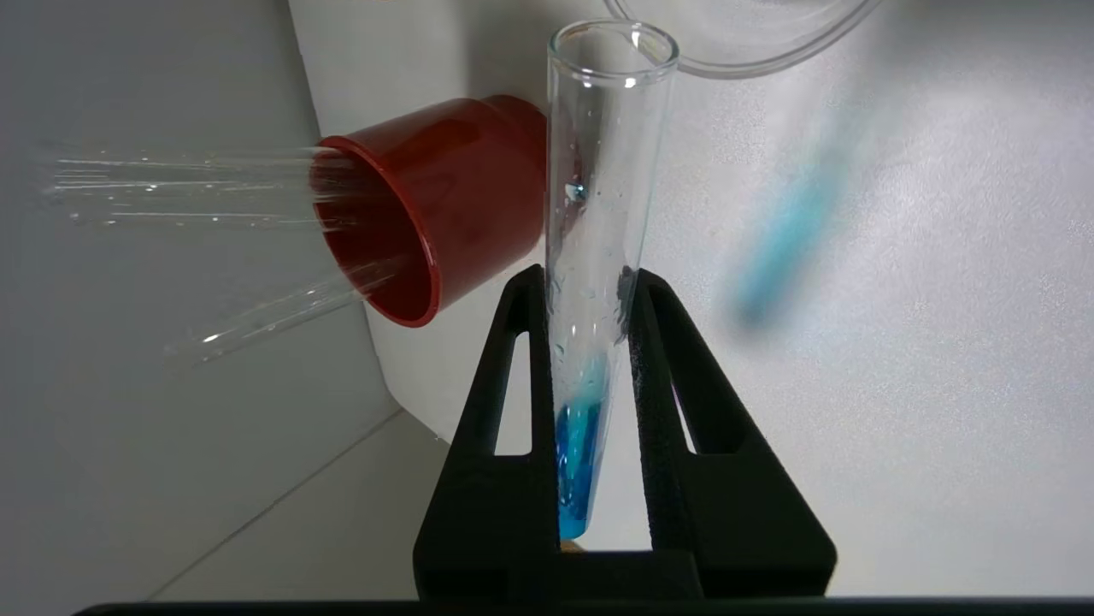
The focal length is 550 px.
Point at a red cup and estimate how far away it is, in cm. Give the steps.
Position in the image: (449, 174)
Opposite edges: (414, 112), (468, 292)
Size in the image = sqrt((468 - 414)^2 + (292 - 112)^2) = 188 px
Real size ≈ 7.6 cm
Depth = focal length * real size / size in the image = 550 * 7.6 / 188 = 22.2 cm
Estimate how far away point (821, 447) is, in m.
0.237
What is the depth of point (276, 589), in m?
0.559
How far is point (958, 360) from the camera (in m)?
0.182
